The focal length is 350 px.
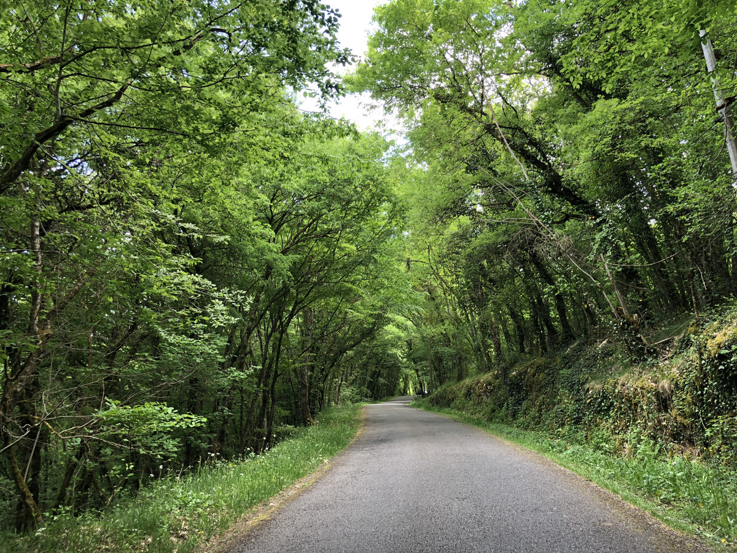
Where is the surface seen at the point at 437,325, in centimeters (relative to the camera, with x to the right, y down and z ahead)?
(461, 330, 2316)

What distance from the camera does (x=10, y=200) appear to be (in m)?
3.26

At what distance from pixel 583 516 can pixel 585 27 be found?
9.84m

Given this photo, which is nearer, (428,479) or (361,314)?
(428,479)

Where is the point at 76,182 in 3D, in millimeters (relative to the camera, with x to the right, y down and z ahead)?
(-3524, -1138, 4188)

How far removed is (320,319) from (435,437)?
1184 cm

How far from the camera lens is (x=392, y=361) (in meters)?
41.4

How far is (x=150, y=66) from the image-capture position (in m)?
3.32

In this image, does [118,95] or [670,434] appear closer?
[118,95]

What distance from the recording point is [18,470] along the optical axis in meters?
5.17

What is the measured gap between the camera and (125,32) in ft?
10.9

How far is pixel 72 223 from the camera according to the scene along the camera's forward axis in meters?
4.41

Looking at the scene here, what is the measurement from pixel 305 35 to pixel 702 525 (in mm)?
6992

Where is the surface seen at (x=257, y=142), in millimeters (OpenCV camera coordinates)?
(-1600, -1917, 4980)

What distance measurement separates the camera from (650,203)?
8.27 m

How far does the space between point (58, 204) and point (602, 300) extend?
1543 centimetres

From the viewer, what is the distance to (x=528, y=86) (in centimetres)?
1074

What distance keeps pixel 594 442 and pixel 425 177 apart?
8550 millimetres

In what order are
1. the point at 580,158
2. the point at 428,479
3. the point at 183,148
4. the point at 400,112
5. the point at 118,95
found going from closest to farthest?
the point at 118,95
the point at 183,148
the point at 428,479
the point at 580,158
the point at 400,112

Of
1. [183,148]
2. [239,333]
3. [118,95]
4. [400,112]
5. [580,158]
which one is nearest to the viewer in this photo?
[118,95]

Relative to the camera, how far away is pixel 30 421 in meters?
5.85

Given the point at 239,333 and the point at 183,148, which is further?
the point at 239,333

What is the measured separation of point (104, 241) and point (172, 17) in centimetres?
319
